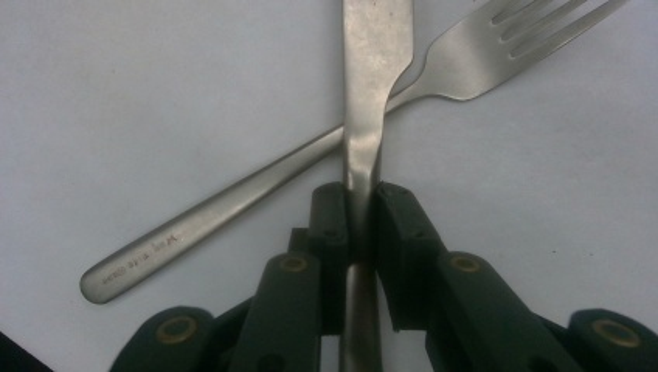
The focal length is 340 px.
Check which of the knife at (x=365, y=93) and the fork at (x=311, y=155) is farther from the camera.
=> the fork
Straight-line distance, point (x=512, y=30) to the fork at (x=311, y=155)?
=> 7.5 cm
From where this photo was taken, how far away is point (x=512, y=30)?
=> 10.6 cm
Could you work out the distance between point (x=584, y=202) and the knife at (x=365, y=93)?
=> 8.2 cm
